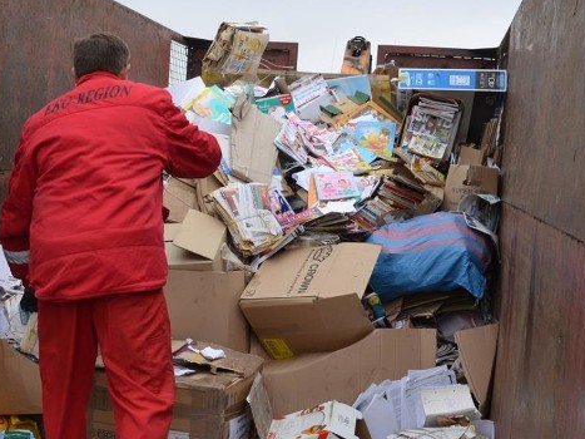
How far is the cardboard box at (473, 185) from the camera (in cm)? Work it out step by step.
Edge pixels: (444, 187), (499, 187)
True size ≈ 28.9 cm
Size in pixels = 499 - 444 = 55 px
Focal length ≈ 810 px
Distance from the camera = focal length · true size / size in pixels = 810 · 28.9 / 55 = 425.6 cm
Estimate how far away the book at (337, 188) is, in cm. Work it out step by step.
Edge pixels: (315, 190), (362, 187)
True size ≈ 26.8 cm
Size in pixels = √((362 - 315)² + (190 - 187)²) = 47 px
Distance from the camera = focal length · true size / size in pixels = 810 · 26.8 / 47 = 461.9 cm
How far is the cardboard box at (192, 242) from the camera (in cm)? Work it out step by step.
Edge pixels: (165, 239), (226, 239)
True size ≈ 29.0 cm
Size in pixels = 226 - 165 = 61 px
Distance from the camera = focal length · true size / size in pixels = 810 · 29.0 / 61 = 385.1 cm
